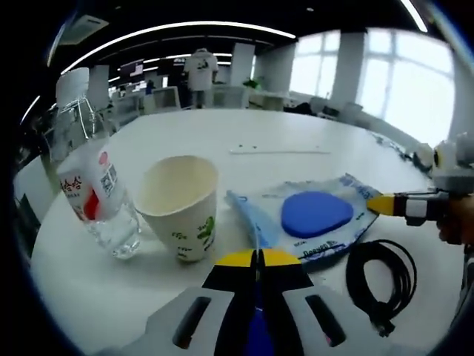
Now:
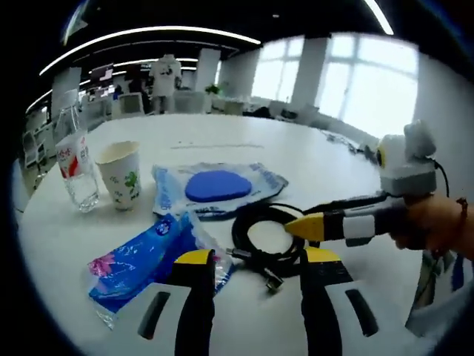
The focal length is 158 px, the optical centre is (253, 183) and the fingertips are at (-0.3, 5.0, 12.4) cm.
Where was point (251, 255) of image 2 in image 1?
[375, 310]
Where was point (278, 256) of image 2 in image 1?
[392, 305]
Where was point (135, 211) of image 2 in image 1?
[209, 259]
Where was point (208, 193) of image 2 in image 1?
[314, 226]
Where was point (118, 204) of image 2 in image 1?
[183, 257]
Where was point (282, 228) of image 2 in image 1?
[390, 272]
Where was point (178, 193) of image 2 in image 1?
[275, 229]
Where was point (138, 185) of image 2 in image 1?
[214, 229]
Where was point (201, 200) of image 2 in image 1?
[307, 236]
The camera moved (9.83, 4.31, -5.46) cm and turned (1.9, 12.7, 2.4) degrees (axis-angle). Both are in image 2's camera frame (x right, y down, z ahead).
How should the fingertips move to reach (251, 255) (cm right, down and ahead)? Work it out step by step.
In image 1: (375, 310)
Lens distortion: too large to triangulate
Depth ~ 14.8 cm
Right of the camera ~ -0.2 cm
Down from the camera ~ 7.4 cm
Offset = (right, down, depth) - fingertips = (-0.2, 7.4, 14.8) - (-0.3, 5.0, 12.4) = (0.1, 2.4, 2.4) cm
Between the fingers? no
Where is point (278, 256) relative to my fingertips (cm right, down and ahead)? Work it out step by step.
In image 1: (392, 305)
Lens distortion: too large to triangulate
Depth ~ 15.6 cm
Right of the camera ~ 2.8 cm
Down from the camera ~ 8.0 cm
Offset = (right, down, depth) - fingertips = (2.8, 8.0, 15.6) - (-0.3, 5.0, 12.4) = (3.1, 3.0, 3.2) cm
Between the fingers? no
